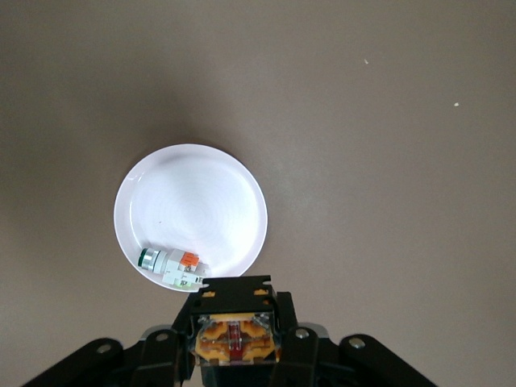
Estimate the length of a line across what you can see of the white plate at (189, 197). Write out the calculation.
True size ≈ 18.5 cm
Edge pixels: (117, 235), (262, 195)
Apparent size = sqrt((262 - 117)^2 + (235 - 195)^2) = 150 px
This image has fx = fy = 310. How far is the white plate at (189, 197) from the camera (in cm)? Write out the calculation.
Depth = focal length * true size / apparent size = 310 * 18.5 / 150 = 38.2 cm
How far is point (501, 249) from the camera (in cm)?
42.8
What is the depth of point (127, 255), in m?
0.382
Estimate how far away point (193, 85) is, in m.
0.368
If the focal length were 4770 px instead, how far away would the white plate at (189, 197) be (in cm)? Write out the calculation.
Depth = focal length * true size / apparent size = 4770 * 18.5 / 150 = 588.3 cm
